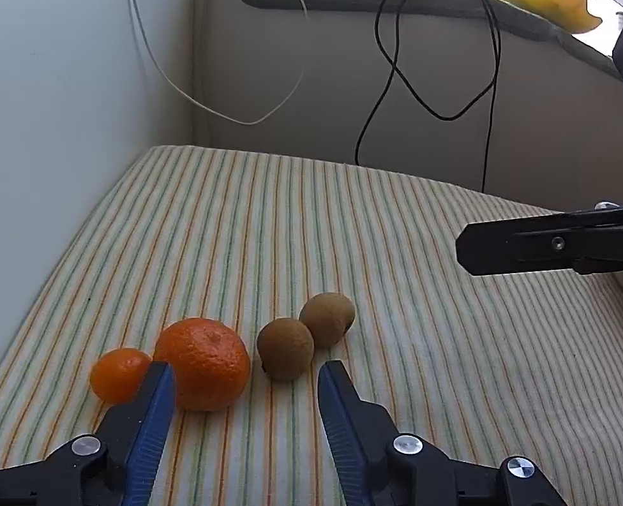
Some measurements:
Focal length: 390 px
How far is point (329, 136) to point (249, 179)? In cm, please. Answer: I get 24.9 cm.
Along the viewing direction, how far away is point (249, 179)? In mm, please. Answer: About 290 mm from the camera.
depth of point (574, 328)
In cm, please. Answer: Roughly 22.9 cm from the viewpoint.
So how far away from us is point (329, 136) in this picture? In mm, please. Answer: 506 mm, roughly.
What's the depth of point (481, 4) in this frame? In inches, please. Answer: 15.4 in.
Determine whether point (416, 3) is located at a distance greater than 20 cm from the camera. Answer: yes
